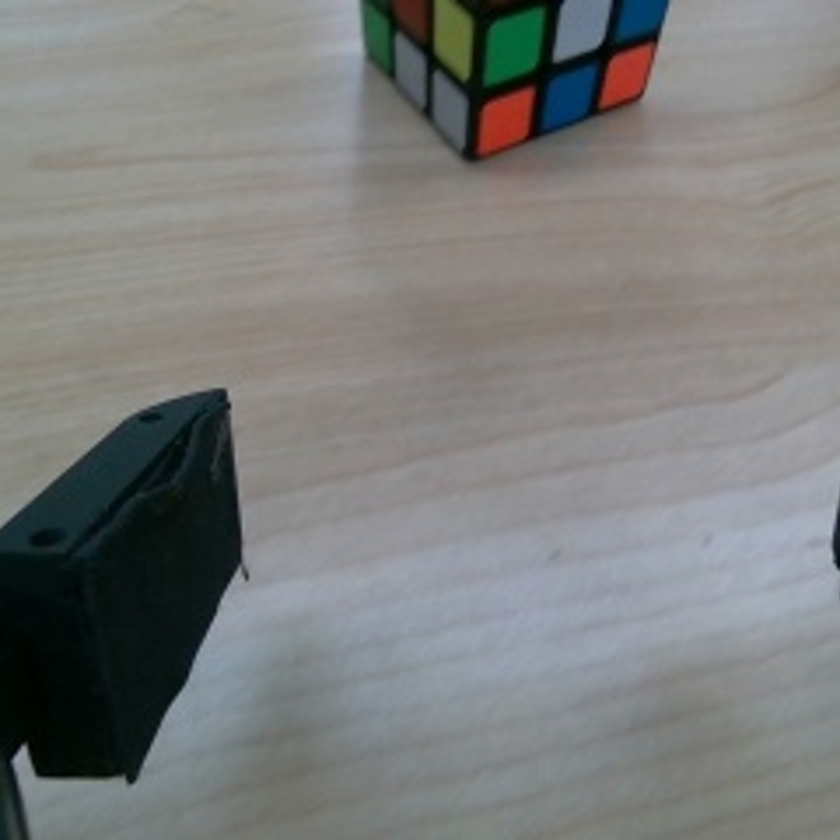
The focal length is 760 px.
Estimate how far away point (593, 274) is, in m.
0.167
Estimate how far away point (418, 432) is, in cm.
14.4
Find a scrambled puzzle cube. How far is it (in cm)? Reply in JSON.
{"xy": [509, 68], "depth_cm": 16.8}
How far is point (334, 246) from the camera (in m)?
0.168
